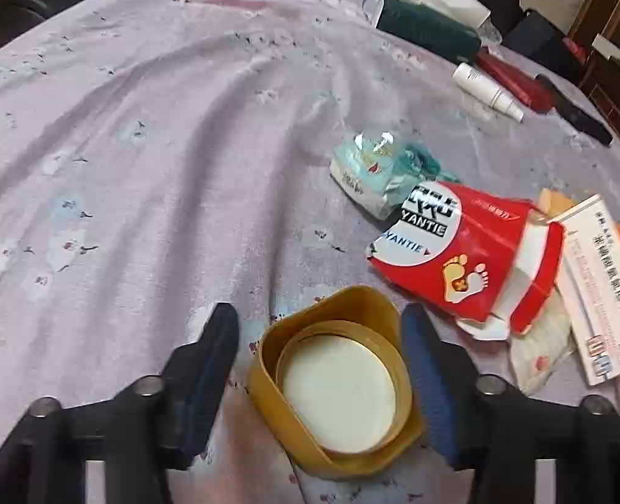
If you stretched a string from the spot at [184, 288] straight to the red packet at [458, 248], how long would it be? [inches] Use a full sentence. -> The real-world distance between the spot at [184, 288] and the red packet at [458, 248] is approximately 5.1 inches.
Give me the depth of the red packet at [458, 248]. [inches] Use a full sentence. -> From the viewpoint of this photo, the red packet at [458, 248] is 6.8 inches away.
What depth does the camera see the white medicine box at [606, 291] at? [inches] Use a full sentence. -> Looking through the camera, the white medicine box at [606, 291] is about 6.8 inches away.
